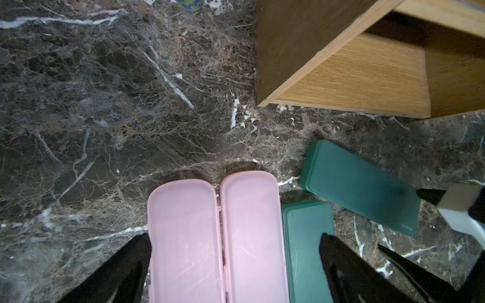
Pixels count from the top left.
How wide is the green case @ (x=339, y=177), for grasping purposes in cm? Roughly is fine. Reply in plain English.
Probably around 7 cm.
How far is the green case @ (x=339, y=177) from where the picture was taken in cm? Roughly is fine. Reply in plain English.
Depth: 23 cm.
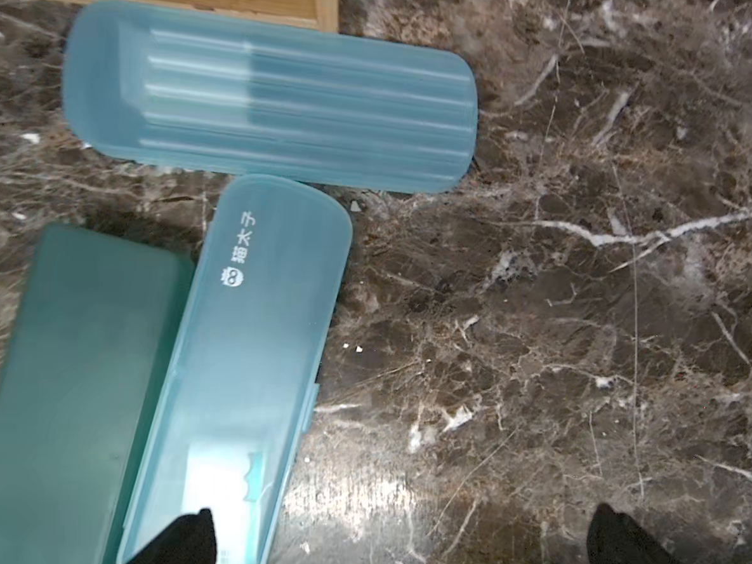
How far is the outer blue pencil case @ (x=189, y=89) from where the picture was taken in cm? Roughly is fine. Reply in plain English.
Depth: 22 cm.
